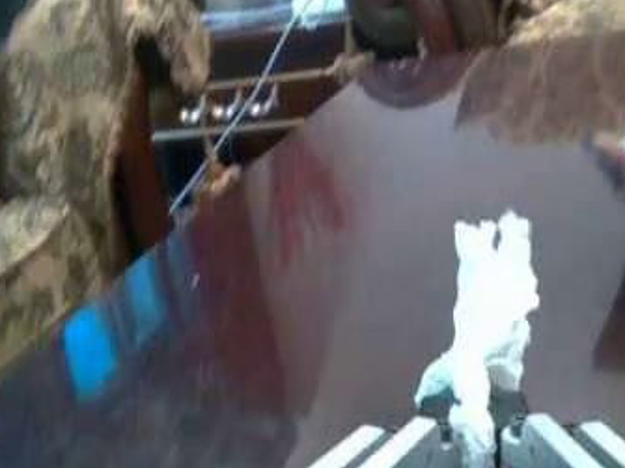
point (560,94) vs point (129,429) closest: point (129,429)
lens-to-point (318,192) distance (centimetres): 46.8
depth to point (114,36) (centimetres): 95.6
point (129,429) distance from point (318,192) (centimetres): 22.0
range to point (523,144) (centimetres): 44.4
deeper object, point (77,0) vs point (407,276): point (77,0)
